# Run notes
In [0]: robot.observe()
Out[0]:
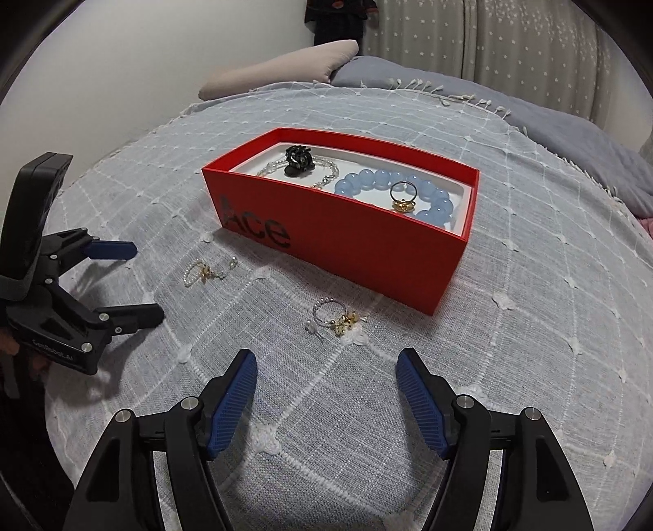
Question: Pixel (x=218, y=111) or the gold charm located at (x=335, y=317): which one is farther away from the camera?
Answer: pixel (x=218, y=111)

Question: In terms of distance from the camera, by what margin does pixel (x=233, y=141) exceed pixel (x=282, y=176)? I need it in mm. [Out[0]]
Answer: 162 millimeters

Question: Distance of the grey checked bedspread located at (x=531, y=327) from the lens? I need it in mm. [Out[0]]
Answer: 121 millimeters

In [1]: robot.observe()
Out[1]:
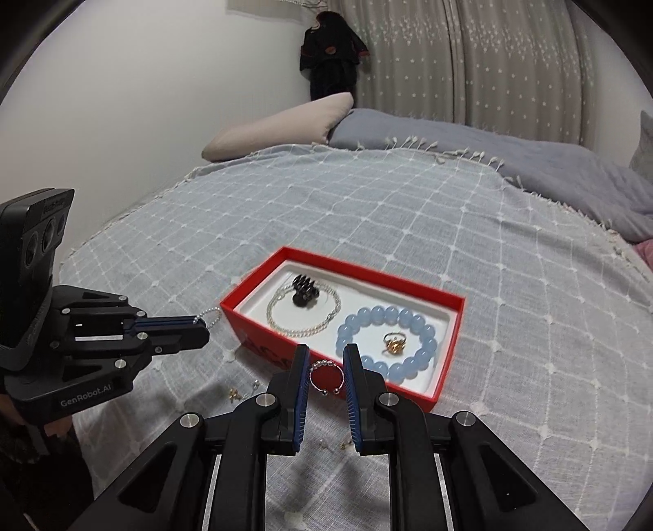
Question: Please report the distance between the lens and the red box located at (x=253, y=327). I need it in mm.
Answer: 181 millimeters

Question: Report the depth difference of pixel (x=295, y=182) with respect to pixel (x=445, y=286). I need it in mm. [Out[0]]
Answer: 56 millimeters

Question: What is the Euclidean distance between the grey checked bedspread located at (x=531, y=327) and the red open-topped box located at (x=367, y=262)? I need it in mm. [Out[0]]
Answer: 116 millimeters

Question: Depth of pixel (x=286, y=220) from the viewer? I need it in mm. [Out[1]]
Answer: 407 millimeters

